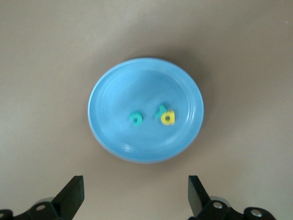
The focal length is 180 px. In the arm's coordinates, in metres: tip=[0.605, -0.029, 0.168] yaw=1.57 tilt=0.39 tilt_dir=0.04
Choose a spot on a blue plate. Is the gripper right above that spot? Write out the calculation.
Blue plate: pixel (110, 86)
Spot straight below the gripper: (139, 102)
Offset right in the picture ~ -0.048 m
Offset up in the picture ~ 0.032 m
Picture right, in the arm's axes = (cos(yaw), sin(yaw)) = (cos(1.57), sin(1.57)) = (0.001, 1.000)
Picture up, in the arm's axes = (-sin(yaw), cos(yaw)) = (-1.000, 0.001)
Move = offset right * picture right + offset up * picture up = -0.048 * (0.001, 1.000) + 0.032 * (-1.000, 0.001) = (-0.032, -0.048) m
New position = tip + move = (0.605, -0.029) + (-0.032, -0.048) = (0.573, -0.077) m
Distance to move = sqrt((-0.032)**2 + (-0.048)**2) = 0.058 m
Lined up (within 0.02 m)? 0.058 >= 0.02, so no
